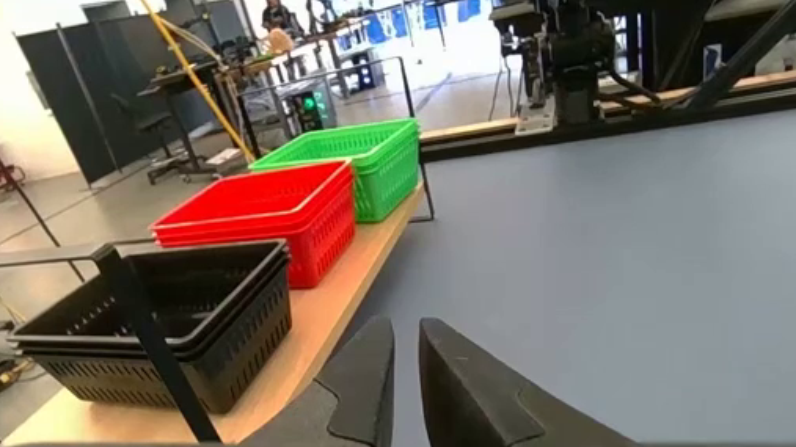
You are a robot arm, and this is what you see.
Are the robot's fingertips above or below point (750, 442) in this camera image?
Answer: above
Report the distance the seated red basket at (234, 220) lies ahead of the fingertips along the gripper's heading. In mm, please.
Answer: about 271 millimetres
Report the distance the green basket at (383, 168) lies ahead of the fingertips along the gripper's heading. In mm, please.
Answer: about 379 millimetres
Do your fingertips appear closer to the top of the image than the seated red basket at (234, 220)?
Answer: no
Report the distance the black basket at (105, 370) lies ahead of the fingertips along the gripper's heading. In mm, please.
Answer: about 173 millimetres
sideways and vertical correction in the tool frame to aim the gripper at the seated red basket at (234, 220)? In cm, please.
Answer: 10.4 centimetres left, 4.7 centimetres down
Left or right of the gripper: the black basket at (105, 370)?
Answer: left
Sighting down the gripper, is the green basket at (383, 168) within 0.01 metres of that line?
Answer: no
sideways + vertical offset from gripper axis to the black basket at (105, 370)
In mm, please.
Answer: 167 millimetres left, 116 millimetres down
